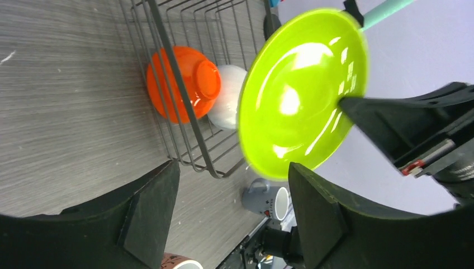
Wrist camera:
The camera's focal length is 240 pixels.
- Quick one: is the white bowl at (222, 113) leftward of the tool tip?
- yes
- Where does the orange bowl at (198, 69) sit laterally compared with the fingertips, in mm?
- left: 46 mm
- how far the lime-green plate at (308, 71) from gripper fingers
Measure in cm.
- approx. 12.2 cm
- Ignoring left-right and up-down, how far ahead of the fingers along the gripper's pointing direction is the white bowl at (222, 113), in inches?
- approx. 7.9 in
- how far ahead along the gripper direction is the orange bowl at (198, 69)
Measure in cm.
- approx. 18.0 cm
